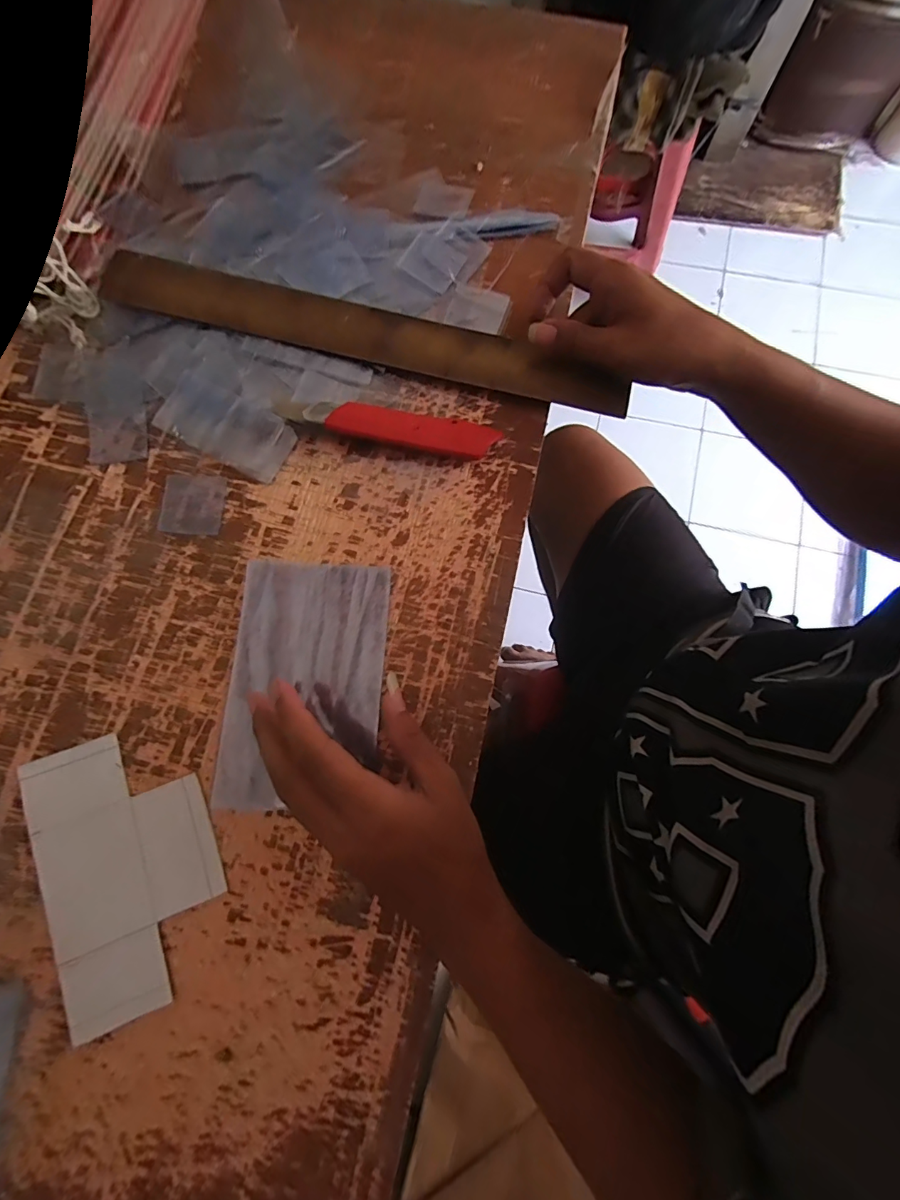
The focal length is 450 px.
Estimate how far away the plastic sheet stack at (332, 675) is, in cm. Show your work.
Edge pixels: (298, 563), (282, 810)
Real size ≈ 17.4 cm
Apparent size = √((298 − 282)² + (810 − 563)²) = 248 px
Distance = focal length × real size ÷ apparent size = 450 × 17.4 ÷ 248 = 31.6 cm
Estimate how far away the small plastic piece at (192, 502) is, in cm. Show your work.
Edge pixels: (160, 506), (225, 506)
Real size ≈ 4.9 cm
Apparent size = 225 − 160 = 65 px
Distance = focal length × real size ÷ apparent size = 450 × 4.9 ÷ 65 = 33.9 cm
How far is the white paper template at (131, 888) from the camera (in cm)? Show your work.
Edge pixels: (102, 737), (158, 1009)
Real size ≈ 17.9 cm
Apparent size = √((158 − 102)² + (1009 − 737)²) = 278 px
Distance = focal length × real size ÷ apparent size = 450 × 17.9 ÷ 278 = 29.0 cm
